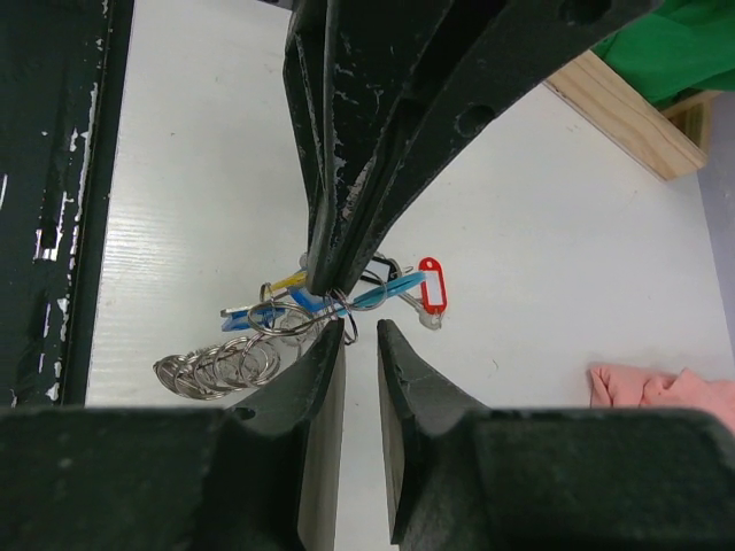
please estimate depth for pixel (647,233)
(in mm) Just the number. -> 532
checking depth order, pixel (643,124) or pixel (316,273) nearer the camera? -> pixel (316,273)
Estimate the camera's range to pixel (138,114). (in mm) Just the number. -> 301
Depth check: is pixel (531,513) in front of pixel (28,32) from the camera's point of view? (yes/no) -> Yes.
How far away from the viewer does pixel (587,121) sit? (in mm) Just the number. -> 525
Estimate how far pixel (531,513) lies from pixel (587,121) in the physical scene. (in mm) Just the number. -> 590
